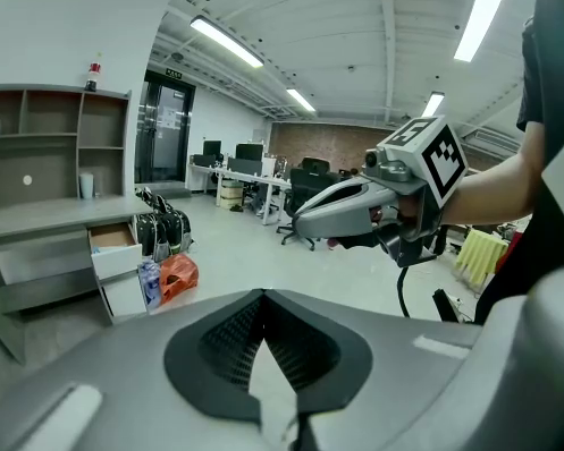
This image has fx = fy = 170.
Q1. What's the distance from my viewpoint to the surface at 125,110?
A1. 0.58 m.

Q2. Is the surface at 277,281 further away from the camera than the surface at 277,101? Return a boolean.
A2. False

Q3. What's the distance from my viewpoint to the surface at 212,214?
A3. 2.83 m.

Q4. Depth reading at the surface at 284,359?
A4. 0.09 m.

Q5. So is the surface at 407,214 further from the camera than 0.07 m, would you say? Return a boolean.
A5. True

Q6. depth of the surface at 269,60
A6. 2.30 m.

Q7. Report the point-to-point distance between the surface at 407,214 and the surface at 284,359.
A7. 0.17 m.

